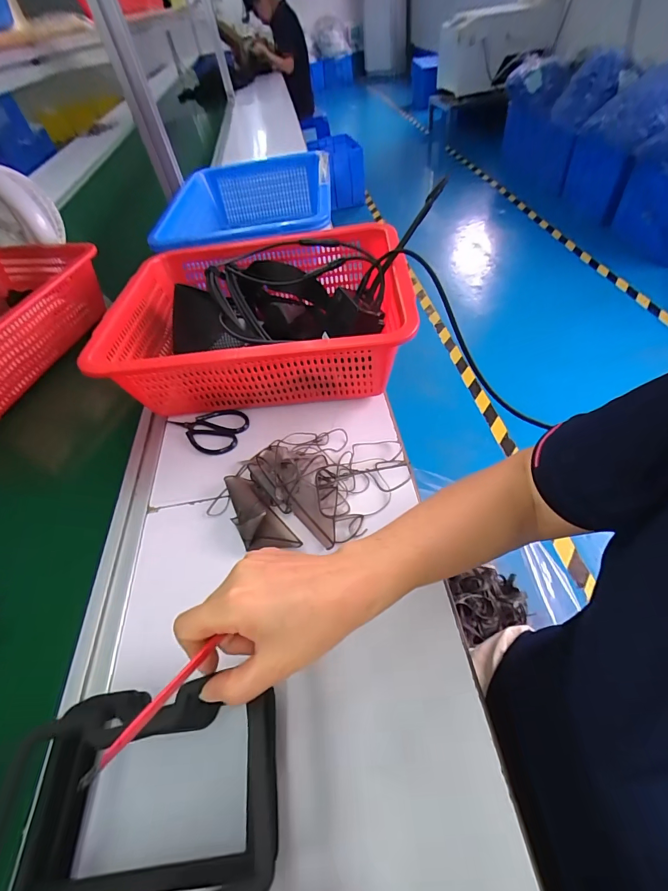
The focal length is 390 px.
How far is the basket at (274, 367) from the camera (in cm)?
54.7
